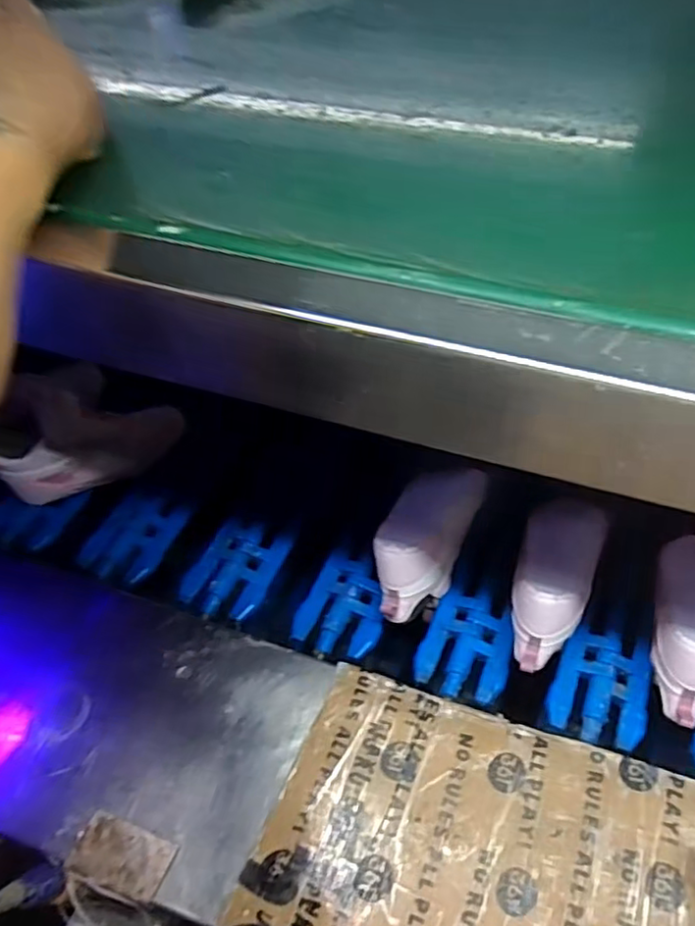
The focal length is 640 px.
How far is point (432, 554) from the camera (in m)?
0.645
